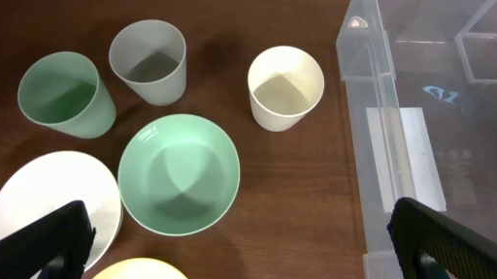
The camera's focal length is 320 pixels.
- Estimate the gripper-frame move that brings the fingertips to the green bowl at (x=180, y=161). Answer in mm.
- It's 73mm left, 143mm down and 224mm forward in the gripper's frame.
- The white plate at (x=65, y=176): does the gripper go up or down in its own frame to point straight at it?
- It's down in the gripper's frame.
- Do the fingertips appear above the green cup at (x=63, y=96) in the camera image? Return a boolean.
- False.
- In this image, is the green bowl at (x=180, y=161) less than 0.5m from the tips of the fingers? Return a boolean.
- true
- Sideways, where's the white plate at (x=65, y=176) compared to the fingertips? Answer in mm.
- 187mm left or so.
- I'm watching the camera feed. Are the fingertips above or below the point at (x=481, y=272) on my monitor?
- In the photo, the fingertips are above the point at (x=481, y=272).
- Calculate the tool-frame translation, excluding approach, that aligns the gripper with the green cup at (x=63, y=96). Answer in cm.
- The in-plane displacement from the gripper axis to the green cup at (x=63, y=96) amounts to 20.5cm left and 7.5cm down.
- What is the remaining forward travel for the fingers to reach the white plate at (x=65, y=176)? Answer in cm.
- 19.1cm in the pointing direction.
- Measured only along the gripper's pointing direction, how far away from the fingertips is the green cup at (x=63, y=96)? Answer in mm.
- 253mm.
